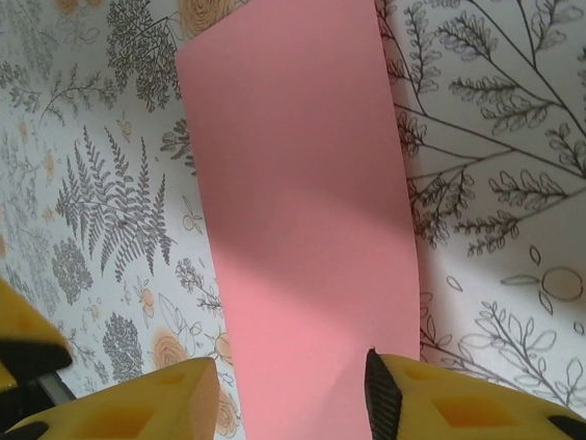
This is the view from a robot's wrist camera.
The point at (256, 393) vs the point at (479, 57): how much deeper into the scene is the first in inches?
3.1
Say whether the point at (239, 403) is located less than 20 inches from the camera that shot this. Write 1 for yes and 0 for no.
1
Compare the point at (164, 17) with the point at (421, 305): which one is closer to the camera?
point at (421, 305)
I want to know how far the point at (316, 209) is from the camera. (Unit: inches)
6.0
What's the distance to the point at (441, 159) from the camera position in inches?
4.8
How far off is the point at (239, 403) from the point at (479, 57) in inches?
7.0
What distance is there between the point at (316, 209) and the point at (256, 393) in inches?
3.8
